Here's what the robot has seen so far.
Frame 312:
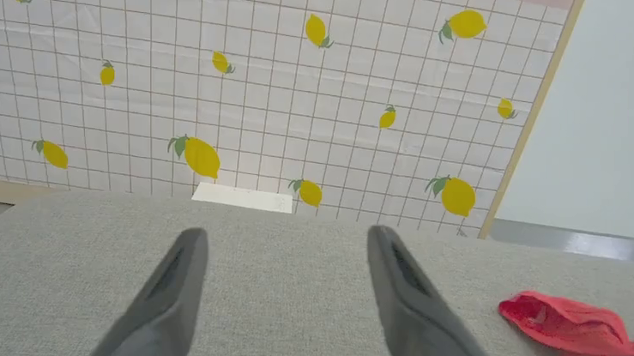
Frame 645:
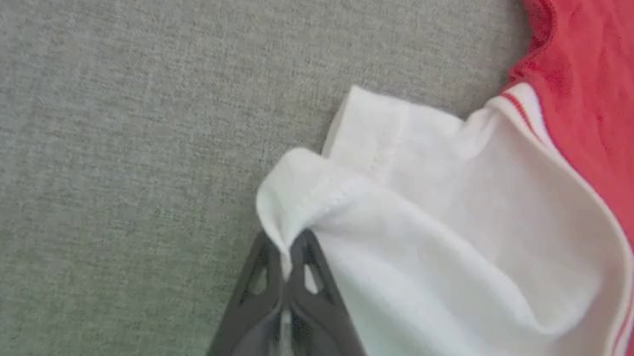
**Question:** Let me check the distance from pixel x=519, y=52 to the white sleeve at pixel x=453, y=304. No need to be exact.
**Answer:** about 0.11 meters

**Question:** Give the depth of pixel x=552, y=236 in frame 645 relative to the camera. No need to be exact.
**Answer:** about 0.14 meters

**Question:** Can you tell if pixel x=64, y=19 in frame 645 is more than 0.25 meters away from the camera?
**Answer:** no

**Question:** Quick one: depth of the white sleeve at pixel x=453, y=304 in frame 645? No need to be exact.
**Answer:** about 0.12 meters

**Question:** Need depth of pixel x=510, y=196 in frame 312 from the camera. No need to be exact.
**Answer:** about 1.24 meters

